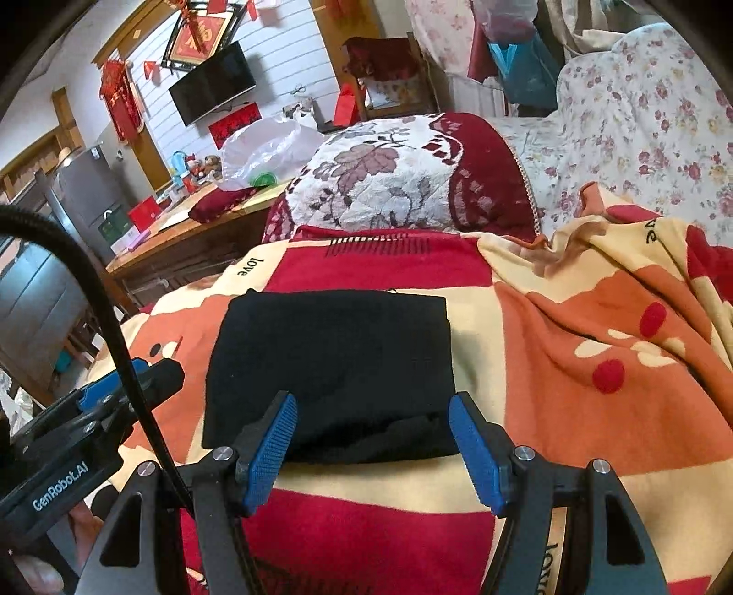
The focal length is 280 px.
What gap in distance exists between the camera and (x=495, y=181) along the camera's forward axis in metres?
0.380

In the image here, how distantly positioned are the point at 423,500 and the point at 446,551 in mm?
47

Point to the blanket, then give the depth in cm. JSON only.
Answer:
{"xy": [596, 366], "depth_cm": 16.1}

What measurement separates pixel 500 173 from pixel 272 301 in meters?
0.402

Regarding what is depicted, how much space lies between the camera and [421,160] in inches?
16.62

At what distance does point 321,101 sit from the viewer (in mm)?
1454

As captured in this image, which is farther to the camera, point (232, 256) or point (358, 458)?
point (232, 256)

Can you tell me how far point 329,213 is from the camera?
0.472m

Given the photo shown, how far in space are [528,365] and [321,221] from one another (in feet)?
1.328

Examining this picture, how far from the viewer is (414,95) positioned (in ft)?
3.419

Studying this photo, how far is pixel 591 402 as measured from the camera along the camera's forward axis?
0.166 meters

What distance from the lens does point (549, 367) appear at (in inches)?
8.89

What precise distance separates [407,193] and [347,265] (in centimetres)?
16.7

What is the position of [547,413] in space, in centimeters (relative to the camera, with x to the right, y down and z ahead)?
(15.6, 7.7, 20.2)

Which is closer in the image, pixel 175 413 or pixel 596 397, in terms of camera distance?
pixel 596 397

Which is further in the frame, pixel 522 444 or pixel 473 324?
pixel 473 324

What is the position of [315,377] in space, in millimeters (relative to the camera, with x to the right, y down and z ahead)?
(-40, 40, 207)

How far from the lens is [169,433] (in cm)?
24.9
